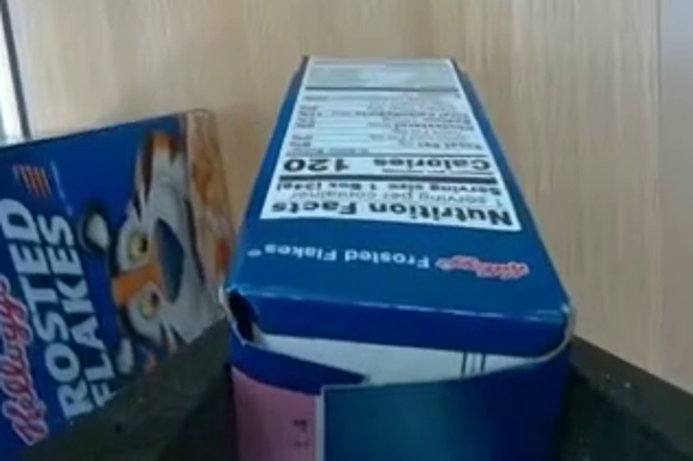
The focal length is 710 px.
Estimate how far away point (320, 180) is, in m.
0.106
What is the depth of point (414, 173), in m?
0.108
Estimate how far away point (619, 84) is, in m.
0.192
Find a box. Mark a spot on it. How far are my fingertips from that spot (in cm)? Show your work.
Where the fingertips would meet: pixel (386, 346), depth ≈ 11.0 cm
Box: pixel (398, 306), depth ≈ 7.7 cm
Ahead = object depth − fingertip depth = 7.7 − 11.0 = -3.3 cm
Right of the fingertips ≈ -0.2 cm
Down from the fingertips ≈ -1.0 cm
Total distance = √(ahead² + right² + down²) = √((-3.3)² + (-0.2)² + (-1.0)²) = 3.5 cm
